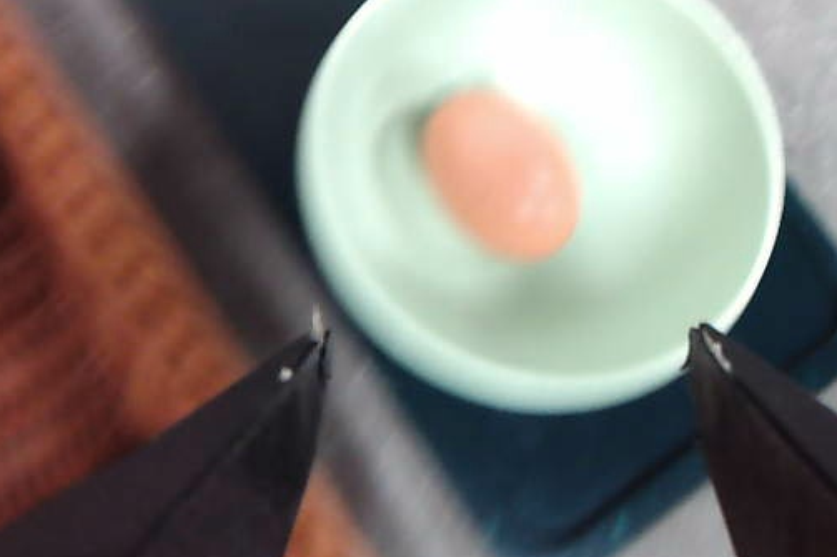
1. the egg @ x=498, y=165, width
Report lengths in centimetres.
It's about 6.5 centimetres across.
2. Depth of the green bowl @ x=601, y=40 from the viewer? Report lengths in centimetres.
It's roughly 25.6 centimetres from the lens.
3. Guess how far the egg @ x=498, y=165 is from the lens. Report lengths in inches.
Estimated at 10.6 inches.
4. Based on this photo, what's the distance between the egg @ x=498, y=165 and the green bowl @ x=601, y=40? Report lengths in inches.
It comes to 2.2 inches.
